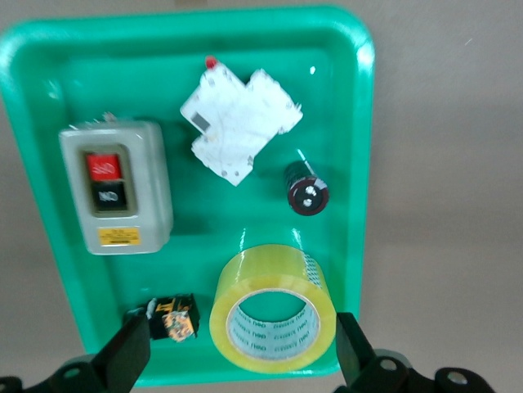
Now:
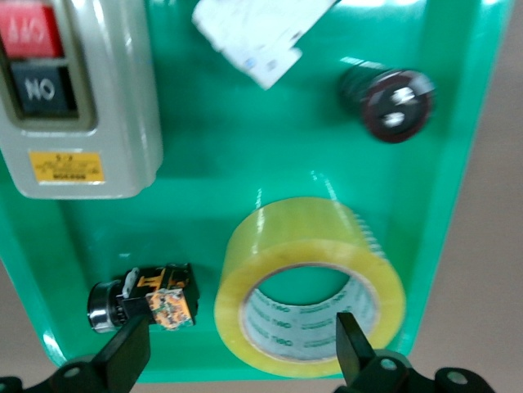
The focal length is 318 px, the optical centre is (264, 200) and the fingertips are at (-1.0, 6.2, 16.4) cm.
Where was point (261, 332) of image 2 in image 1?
[243, 340]
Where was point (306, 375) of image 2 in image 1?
[276, 370]
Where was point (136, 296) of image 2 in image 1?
[156, 318]
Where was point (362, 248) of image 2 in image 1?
[305, 279]
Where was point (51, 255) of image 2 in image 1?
[98, 291]
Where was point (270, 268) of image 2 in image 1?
[245, 293]
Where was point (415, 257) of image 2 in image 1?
[345, 283]
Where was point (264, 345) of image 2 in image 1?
[245, 349]
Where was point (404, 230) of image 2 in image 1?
[337, 265]
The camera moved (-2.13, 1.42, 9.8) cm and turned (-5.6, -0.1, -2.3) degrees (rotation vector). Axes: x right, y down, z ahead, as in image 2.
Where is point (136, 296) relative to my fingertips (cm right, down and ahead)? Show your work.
In image 1: (156, 318)
Lens distortion: small
Without the rotation = (156, 318) rotated by (5.6, 0.1, 2.3) degrees = (156, 279)
Shift in x = 156 - 136 = 20 px
Pixels from centre = 156 - 264 = -108 px
Depth = (focal length * move right - pixels from centre * move ahead) / shift = (318 * (-2.13) - (-108) * 9.8) / 20 = (-677.34 - (-1058.4)) / 20 = 381.06 / 20 = 19.1 cm
Right of the camera = (x - centre x) * depth / focal length = (136 - 264) * 19.1 / 318 = -7.7 cm
Down from the camera = (y - centre y) * depth / focal length = (296 - 200) * 19.1 / 318 = 5.8 cm
Offset = (right, down, depth) - fingertips = (-7.7, 5.8, 19.1) - (-1.0, 6.2, 16.4) = (-6.7, -0.4, 2.7) cm
Would the fingertips close on that exact spot? no
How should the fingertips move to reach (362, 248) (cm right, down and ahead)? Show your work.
In image 1: (305, 279)
Lens distortion: small
Without the rotation = (305, 279) rotated by (5.6, 0.1, 2.3) degrees = (302, 248)
Shift in x = 302 - 362 = -60 px
Pixels from centre = 302 - 264 = 38 px
Depth = (focal length * move right - pixels from centre * move ahead) / shift = (318 * (-2.13) - 38 * 9.8) / (-60) = (-677.34 - 372.4) / (-60) = -1049.74 / (-60) = 17.5 cm
Right of the camera = (x - centre x) * depth / focal length = (362 - 264) * 17.5 / 318 = 5.4 cm
Down from the camera = (y - centre y) * depth / focal length = (248 - 200) * 17.5 / 318 = 2.6 cm
Offset = (right, down, depth) - fingertips = (5.4, 2.6, 17.5) - (-1.0, 6.2, 16.4) = (6.4, -3.6, 1.1) cm
Would the fingertips close on that exact spot? no
